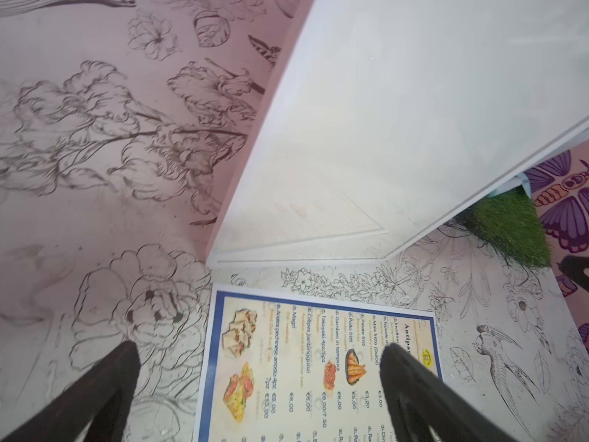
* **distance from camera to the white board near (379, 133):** 146mm
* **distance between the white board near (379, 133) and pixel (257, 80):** 232mm
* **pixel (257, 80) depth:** 316mm
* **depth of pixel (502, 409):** 367mm
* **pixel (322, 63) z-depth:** 102mm
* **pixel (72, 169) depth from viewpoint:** 182mm
